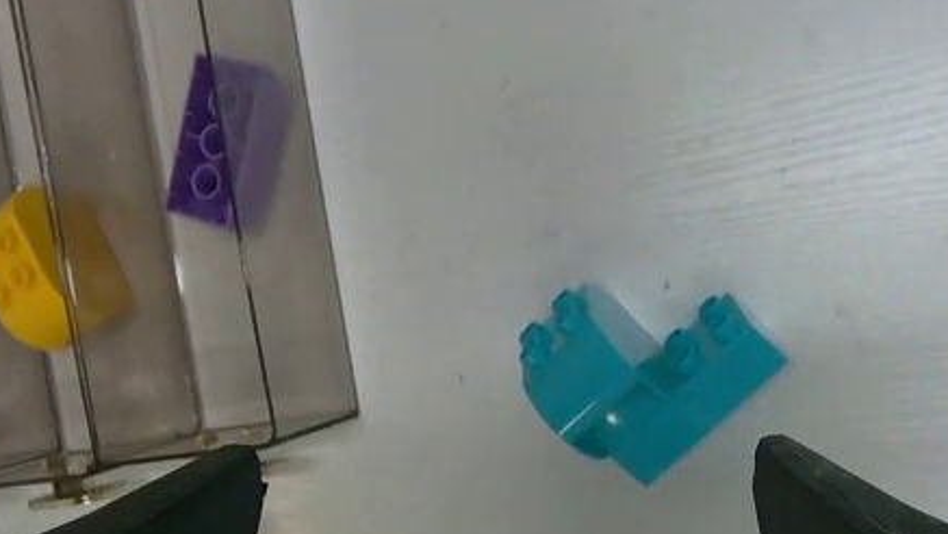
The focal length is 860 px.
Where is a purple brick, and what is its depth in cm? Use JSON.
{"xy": [231, 150], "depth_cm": 32.6}
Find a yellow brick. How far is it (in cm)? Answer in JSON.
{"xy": [14, 263], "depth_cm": 34.1}
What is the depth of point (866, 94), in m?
0.285
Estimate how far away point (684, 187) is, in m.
0.304
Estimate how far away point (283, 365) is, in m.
0.356
